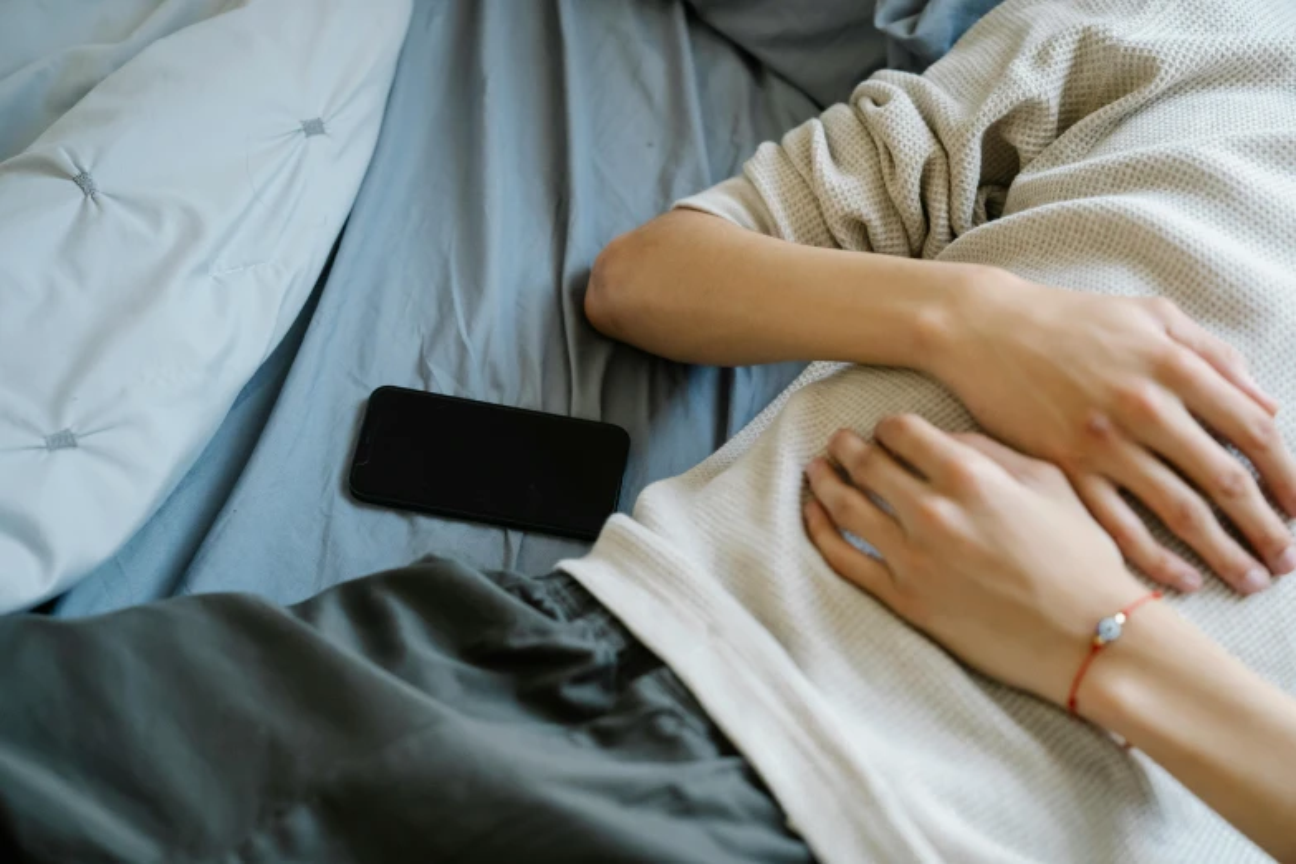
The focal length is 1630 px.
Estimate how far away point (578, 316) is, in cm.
94.4
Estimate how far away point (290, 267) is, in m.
0.883
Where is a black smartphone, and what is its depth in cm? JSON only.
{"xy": [487, 464], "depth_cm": 88.8}
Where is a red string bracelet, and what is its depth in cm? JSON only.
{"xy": [1104, 639], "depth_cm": 71.2}
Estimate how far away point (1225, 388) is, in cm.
75.0
